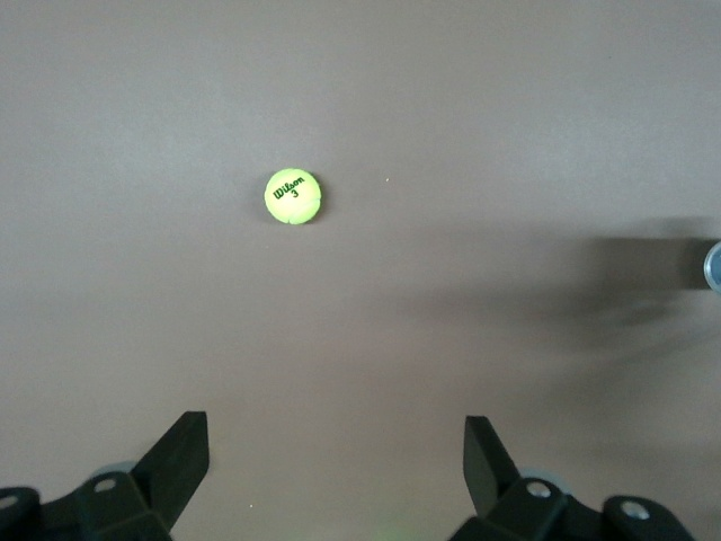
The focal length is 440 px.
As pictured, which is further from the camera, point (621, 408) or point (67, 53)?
point (621, 408)

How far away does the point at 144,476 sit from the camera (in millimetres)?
116

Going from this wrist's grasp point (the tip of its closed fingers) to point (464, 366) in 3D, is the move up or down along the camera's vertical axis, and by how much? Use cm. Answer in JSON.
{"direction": "down", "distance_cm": 7.1}

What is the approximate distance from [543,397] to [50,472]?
2.442ft

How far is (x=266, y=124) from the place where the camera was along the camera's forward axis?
56.0 centimetres

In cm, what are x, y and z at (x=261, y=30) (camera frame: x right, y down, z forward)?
(-12.7, -30.3, 53.8)

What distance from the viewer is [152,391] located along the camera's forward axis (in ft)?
2.054

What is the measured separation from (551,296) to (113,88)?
644 millimetres

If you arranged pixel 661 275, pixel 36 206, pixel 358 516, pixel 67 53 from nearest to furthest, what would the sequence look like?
pixel 67 53, pixel 36 206, pixel 661 275, pixel 358 516

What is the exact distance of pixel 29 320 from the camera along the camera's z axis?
60.0cm

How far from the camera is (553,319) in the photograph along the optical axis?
623 millimetres

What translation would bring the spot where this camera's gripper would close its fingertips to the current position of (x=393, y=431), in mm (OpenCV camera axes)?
(55, 170, 486)

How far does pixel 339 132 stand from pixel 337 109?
1.10 inches

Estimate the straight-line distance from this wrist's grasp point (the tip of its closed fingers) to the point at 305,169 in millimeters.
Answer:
460

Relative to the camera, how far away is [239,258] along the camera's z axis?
1.944 feet

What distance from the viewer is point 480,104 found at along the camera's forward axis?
0.563 meters

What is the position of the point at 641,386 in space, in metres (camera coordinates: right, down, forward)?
(0.416, 0.166, 0.648)

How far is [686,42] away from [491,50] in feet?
0.825

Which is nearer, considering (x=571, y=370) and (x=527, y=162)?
(x=527, y=162)

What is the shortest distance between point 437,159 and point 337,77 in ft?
0.543

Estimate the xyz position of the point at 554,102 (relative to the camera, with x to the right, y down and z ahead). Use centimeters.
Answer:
(24.9, -22.6, 56.5)

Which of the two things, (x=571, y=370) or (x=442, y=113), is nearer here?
(x=442, y=113)

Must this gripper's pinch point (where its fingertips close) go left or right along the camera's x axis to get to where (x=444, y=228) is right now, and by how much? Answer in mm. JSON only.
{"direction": "right", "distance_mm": 119}

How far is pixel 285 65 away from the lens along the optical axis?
1.795 ft

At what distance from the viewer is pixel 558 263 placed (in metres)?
0.607

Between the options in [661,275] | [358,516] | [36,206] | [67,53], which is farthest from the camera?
[358,516]

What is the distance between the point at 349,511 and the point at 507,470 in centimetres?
64.4
